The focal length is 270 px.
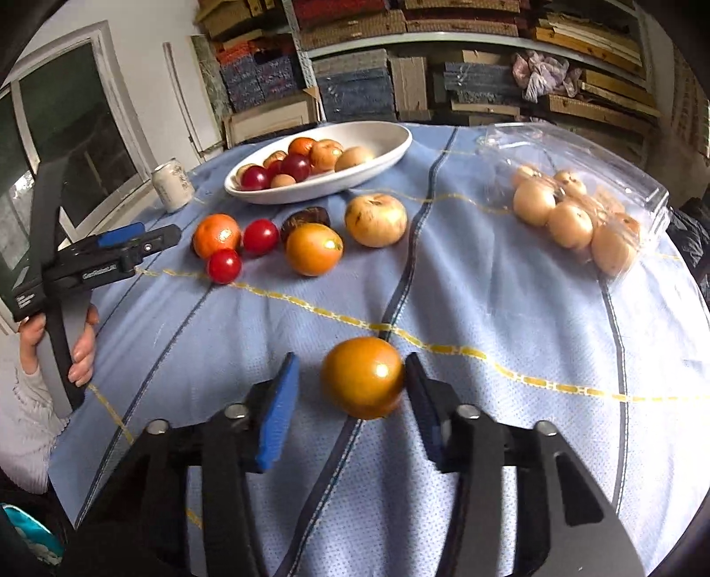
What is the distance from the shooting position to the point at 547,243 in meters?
0.173

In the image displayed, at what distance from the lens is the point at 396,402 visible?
0.109 meters

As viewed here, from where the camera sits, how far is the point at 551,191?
17.4 cm

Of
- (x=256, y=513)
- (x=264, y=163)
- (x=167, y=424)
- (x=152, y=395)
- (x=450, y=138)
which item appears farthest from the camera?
(x=450, y=138)

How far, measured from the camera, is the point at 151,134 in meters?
0.990

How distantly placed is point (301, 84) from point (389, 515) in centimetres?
171.8

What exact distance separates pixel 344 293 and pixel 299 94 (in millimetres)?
1459

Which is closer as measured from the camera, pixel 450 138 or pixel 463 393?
pixel 463 393

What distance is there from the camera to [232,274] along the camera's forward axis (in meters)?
0.211

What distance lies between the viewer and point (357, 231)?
0.621 feet

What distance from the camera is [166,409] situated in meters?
0.143

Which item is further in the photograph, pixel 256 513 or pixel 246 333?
pixel 246 333

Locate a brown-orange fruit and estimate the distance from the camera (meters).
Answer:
(363, 377), 0.104 meters

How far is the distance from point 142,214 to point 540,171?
2.350 feet

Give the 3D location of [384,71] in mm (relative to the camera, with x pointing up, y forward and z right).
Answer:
(1099, 1022, 166)

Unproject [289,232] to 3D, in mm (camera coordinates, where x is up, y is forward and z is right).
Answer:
(49, 216, -50)

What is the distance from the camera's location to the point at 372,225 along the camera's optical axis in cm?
18.4

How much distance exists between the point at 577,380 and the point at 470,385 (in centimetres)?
6.8
